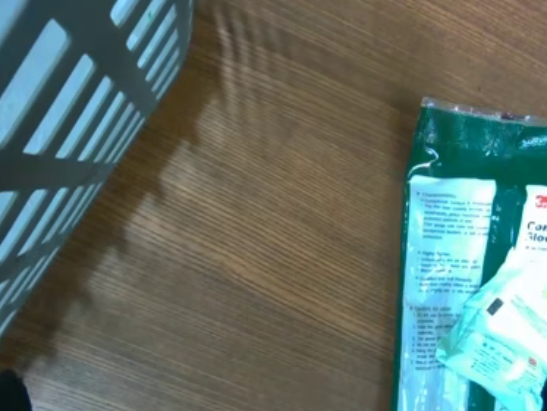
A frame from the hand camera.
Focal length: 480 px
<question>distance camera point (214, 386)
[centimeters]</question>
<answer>28.4 cm.</answer>
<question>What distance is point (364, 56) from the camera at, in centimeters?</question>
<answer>29.3 cm.</answer>
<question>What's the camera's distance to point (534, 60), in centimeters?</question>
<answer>30.2 cm.</answer>
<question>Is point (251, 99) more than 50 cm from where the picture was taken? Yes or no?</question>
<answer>No.</answer>
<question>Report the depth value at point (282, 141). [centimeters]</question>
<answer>28.8 cm.</answer>
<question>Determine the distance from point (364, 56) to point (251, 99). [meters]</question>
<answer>0.075 m.</answer>
